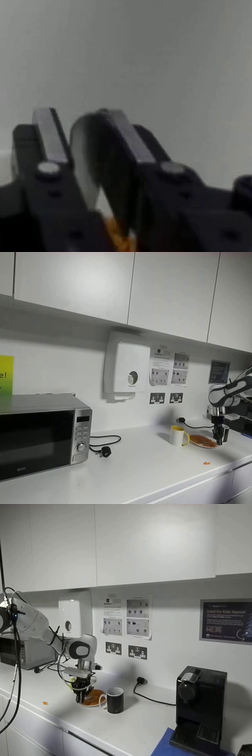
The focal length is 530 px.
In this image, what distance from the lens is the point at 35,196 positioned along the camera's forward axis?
114 mm

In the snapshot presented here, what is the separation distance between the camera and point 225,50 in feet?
0.725

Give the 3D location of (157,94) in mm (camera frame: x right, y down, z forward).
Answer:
(11, -12, 214)

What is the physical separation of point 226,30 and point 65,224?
14.0cm

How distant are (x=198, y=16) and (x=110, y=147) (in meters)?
0.081

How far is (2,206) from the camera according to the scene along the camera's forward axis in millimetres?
121

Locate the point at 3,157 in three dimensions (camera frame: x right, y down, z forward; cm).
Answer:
(-4.5, 1.2, 19.6)

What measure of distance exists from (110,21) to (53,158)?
85mm

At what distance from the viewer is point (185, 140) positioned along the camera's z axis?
222 mm

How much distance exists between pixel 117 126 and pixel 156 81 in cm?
6.0

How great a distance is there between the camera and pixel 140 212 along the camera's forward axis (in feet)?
0.430

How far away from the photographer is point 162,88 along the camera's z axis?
0.215 meters

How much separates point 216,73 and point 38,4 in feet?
0.244

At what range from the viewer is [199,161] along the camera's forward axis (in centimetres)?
22.5

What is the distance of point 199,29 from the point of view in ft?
0.708

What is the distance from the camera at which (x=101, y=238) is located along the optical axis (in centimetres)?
9.7

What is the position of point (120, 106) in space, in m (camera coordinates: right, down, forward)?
(-0.002, -0.007, 0.210)
